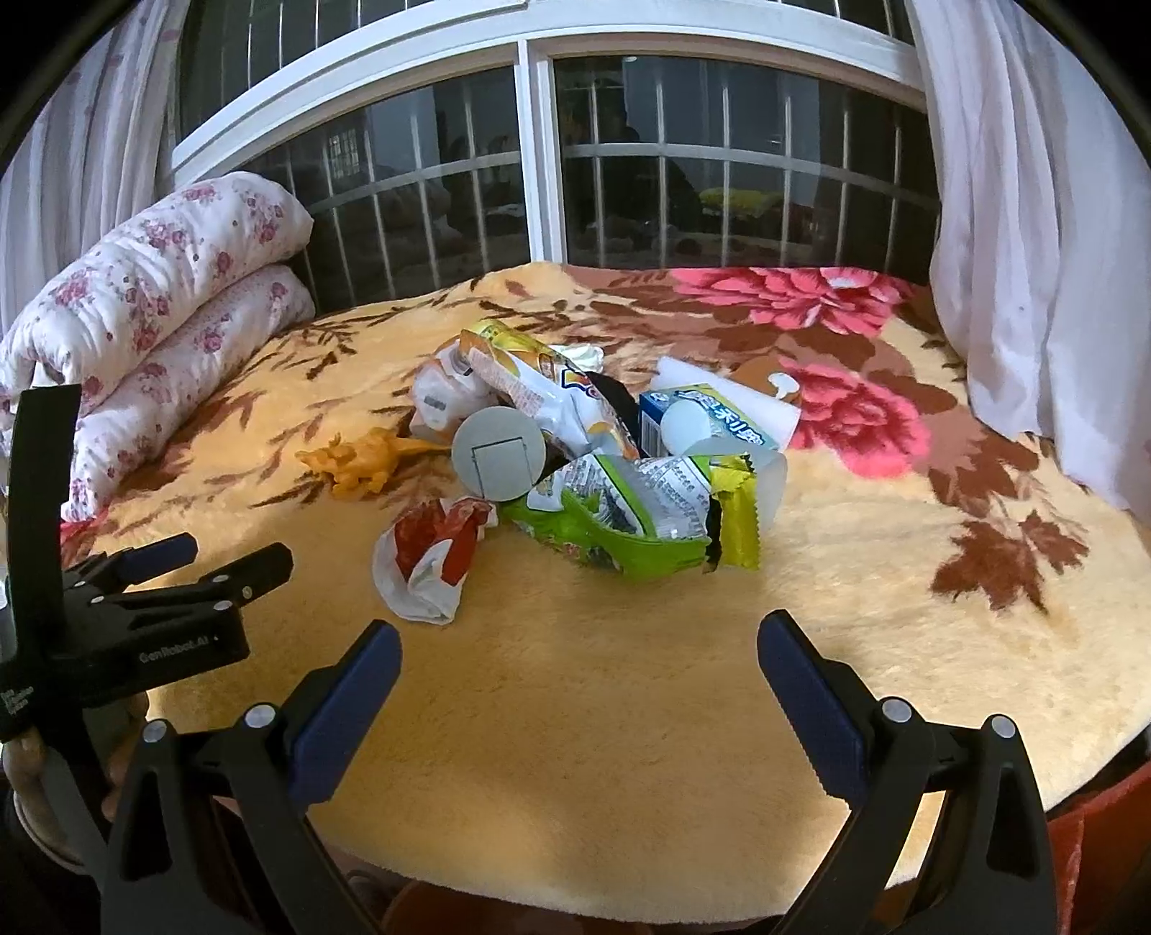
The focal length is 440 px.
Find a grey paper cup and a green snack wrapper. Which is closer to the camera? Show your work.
Grey paper cup: at (496, 460), depth ~ 22.3 cm
Green snack wrapper: at (619, 518), depth ~ 16.5 cm
Depths: 16.5 < 22.3
Answer: green snack wrapper
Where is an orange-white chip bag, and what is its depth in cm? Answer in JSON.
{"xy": [546, 381], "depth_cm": 23.9}
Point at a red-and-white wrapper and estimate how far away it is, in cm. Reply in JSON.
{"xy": [431, 554], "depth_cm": 17.4}
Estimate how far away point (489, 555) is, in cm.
22.1
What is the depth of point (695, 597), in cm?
19.2
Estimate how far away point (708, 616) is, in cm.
18.2
